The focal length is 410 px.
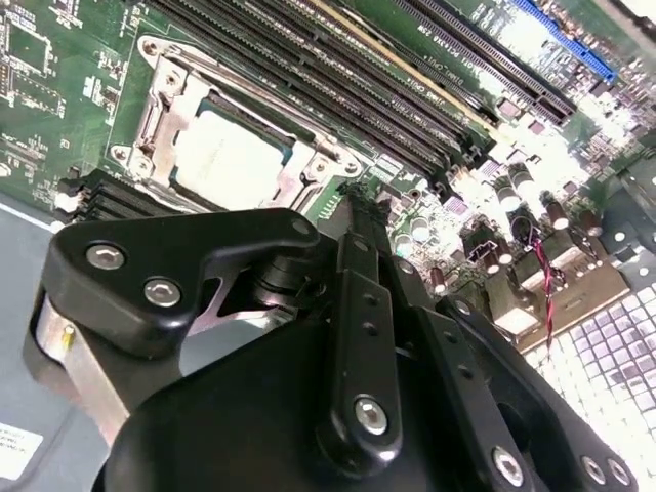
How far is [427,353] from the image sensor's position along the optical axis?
8.6cm

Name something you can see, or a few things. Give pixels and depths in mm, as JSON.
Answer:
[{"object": "cpu cover", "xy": [165, 103], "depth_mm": 169}]

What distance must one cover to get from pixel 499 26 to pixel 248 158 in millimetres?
108

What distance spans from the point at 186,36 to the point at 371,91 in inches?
2.93

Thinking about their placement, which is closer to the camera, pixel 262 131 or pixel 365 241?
pixel 365 241

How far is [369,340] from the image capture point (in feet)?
0.26

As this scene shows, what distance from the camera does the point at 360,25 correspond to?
14.4 centimetres

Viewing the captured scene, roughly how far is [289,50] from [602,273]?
0.16 meters

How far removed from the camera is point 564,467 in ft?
0.25

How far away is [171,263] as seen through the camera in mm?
79

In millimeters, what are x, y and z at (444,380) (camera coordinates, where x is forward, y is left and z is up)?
(77, -22, -26)

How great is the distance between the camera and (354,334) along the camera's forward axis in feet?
0.25

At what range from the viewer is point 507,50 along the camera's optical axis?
0.460 feet

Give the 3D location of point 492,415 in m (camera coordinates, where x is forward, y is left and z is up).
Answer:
(0.073, -0.030, -0.031)

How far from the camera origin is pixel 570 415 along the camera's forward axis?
0.09 meters

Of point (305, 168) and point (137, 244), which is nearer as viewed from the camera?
point (137, 244)

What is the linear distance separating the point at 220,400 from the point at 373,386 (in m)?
0.03

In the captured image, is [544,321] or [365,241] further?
[544,321]
